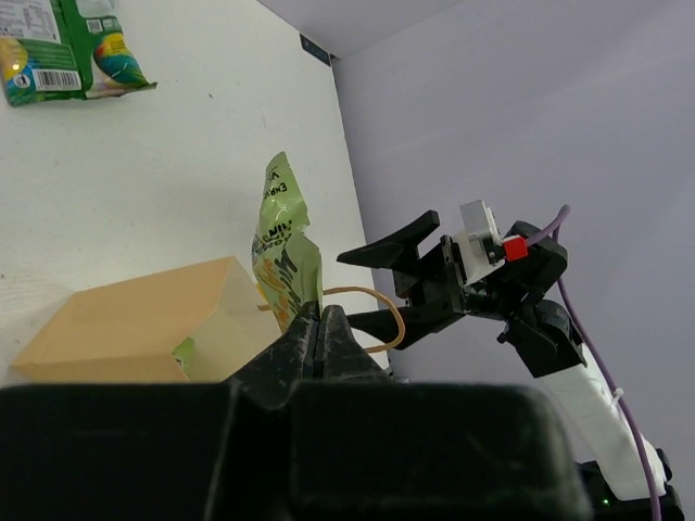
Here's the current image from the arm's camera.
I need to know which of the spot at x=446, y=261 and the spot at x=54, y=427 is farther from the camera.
the spot at x=446, y=261
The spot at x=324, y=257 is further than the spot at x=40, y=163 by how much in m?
0.382 metres
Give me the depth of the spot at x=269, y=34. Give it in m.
0.747 metres
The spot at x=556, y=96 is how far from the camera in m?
0.775 metres
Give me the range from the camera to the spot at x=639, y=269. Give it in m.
0.723 metres
